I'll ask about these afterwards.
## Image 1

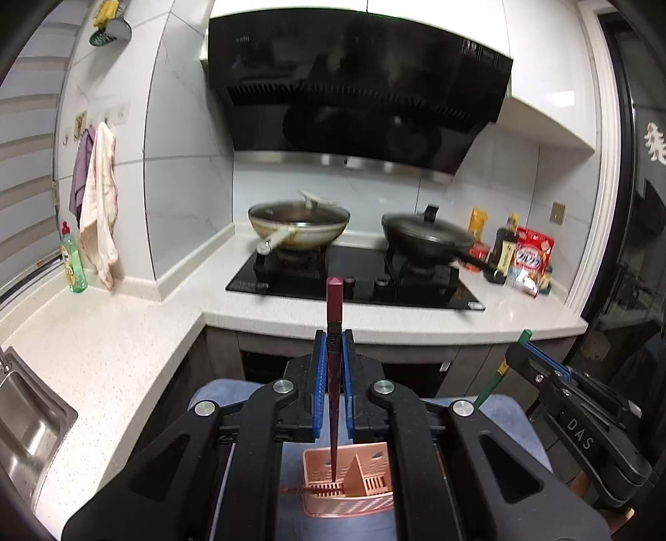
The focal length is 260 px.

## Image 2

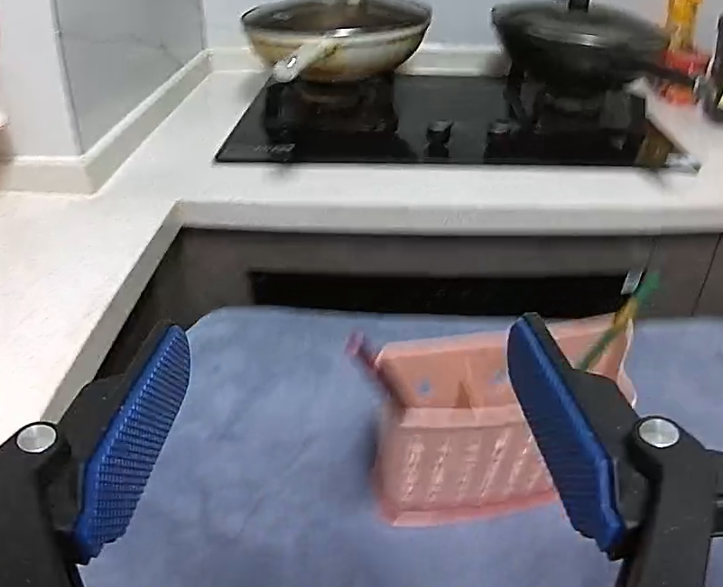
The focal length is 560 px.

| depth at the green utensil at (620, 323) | 34 cm |
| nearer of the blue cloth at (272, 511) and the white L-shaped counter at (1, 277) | the blue cloth |
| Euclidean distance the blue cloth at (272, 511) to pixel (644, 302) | 66 cm |
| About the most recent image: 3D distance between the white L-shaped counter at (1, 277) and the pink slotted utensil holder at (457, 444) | 54 cm |
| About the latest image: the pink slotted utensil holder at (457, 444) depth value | 35 cm |
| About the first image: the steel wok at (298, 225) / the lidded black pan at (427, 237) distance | 36 cm |
